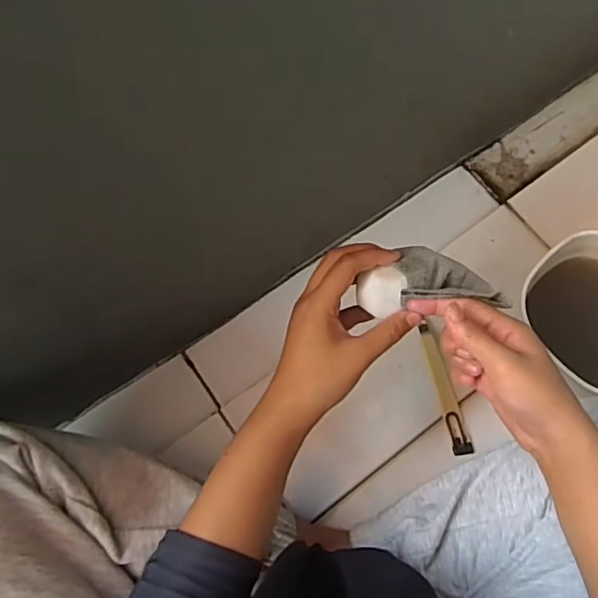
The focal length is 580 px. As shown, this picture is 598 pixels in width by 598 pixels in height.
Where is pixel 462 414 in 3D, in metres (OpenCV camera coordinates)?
(0.171, 0.121, 0.583)

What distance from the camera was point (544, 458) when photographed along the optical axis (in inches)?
14.28

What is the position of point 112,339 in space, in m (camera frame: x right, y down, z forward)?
(-0.173, 0.039, 0.599)

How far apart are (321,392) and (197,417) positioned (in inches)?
10.73

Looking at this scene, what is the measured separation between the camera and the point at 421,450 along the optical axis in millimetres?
582

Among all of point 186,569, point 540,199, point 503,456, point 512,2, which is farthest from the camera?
point 540,199

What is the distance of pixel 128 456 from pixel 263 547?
6.92 inches

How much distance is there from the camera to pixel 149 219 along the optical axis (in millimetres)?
485

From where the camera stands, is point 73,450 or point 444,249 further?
point 444,249

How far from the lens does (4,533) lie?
449mm

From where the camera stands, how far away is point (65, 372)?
59.1cm

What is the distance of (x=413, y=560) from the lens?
1.381ft

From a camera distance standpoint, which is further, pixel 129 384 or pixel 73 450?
pixel 129 384

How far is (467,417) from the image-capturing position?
58.1cm

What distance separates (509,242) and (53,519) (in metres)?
0.505

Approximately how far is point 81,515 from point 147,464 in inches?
2.36

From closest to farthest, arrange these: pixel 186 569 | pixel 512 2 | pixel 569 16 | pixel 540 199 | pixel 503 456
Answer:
pixel 186 569 → pixel 503 456 → pixel 512 2 → pixel 569 16 → pixel 540 199

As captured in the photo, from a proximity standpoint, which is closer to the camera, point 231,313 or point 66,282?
point 66,282

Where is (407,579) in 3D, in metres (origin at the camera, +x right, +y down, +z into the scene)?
(0.074, 0.188, 0.383)

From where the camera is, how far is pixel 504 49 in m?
0.541

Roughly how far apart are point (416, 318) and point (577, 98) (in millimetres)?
489

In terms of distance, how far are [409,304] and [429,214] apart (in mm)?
295

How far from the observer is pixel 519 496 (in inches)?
16.22
